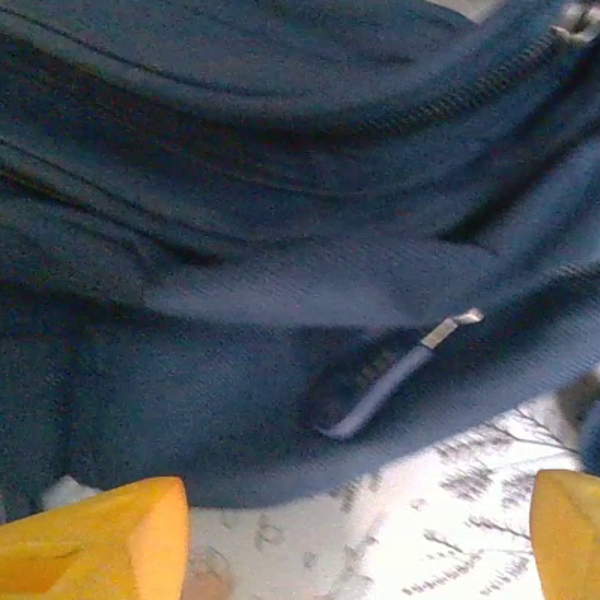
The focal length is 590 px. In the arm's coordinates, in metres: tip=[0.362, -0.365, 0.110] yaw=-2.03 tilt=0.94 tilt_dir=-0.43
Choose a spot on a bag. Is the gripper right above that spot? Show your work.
Bag: pixel (504, 93)
Going straight down, the gripper lands at: (373, 546)
Gap right in the picture ≈ 0.031 m
Gap up in the picture ≈ 0.077 m
Picture right, in the arm's axes = (cos(yaw), sin(yaw)) = (cos(-2.03), sin(-2.03)) = (-0.443, -0.896)
Picture up, in the arm's axes = (-sin(yaw), cos(yaw)) = (0.896, -0.443)
Move = gap right × picture right + gap up × picture up = 0.031 × (-0.443, -0.896) + 0.077 × (0.896, -0.443) = (0.055, -0.062) m
Goal = tip + move = (0.362, -0.365) + (0.055, -0.062) = (0.417, -0.427) m
Distance to move = √(0.055² + (-0.062)²) = 0.083 m
Lined up (within 0.02 m)? 0.083 ≥ 0.02, so no
